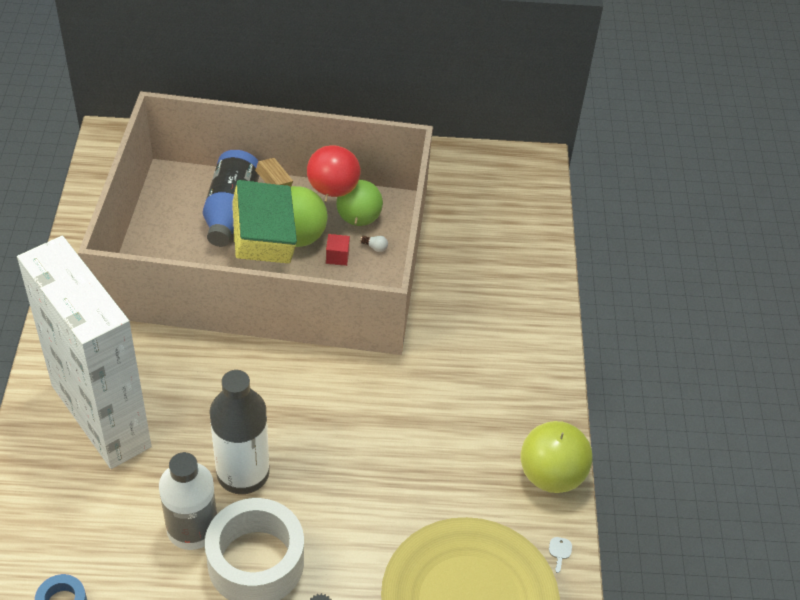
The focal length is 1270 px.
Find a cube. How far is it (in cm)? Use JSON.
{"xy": [337, 249], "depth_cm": 167.2}
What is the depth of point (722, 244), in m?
2.810
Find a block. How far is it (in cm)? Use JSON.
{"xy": [273, 172], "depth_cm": 165.7}
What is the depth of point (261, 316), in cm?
157.9
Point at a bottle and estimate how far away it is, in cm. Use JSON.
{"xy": [239, 435], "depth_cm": 137.0}
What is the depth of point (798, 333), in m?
2.655
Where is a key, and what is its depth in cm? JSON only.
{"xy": [560, 550], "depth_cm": 143.3}
